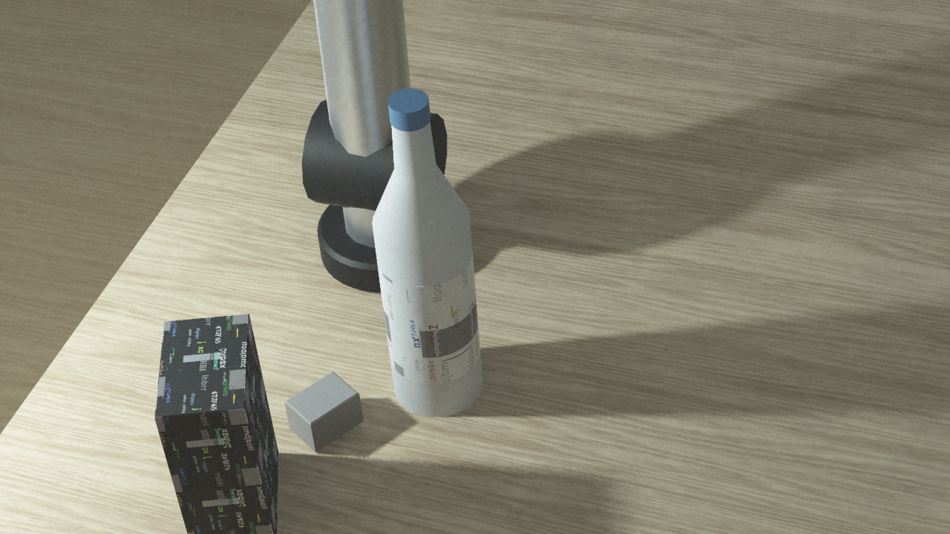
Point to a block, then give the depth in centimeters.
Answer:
(323, 411), 131.3 centimeters

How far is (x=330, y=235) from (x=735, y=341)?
0.38 m

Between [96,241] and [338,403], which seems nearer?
[338,403]

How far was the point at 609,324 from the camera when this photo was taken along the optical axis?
1.42 meters

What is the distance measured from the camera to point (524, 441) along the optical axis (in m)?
1.32

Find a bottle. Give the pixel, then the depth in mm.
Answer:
(426,271), 1239 mm

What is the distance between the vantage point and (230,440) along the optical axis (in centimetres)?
117.1

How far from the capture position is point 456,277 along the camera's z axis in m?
1.26

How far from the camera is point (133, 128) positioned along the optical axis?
277.2 centimetres

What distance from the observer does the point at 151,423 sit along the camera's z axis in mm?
1364

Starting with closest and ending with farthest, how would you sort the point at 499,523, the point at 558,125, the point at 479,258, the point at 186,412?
1. the point at 186,412
2. the point at 499,523
3. the point at 479,258
4. the point at 558,125

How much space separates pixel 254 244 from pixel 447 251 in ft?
1.15

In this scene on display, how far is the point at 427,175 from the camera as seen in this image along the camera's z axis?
47.50 inches

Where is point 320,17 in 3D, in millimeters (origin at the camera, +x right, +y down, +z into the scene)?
(-126, -204, 1316)

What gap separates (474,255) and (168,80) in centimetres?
151.4

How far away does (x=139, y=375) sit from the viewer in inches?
55.37

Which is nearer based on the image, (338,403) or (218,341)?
(218,341)

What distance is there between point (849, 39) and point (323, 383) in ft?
2.40

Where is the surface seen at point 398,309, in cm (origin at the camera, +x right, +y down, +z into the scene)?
(-6.1, 3.4, 127.6)
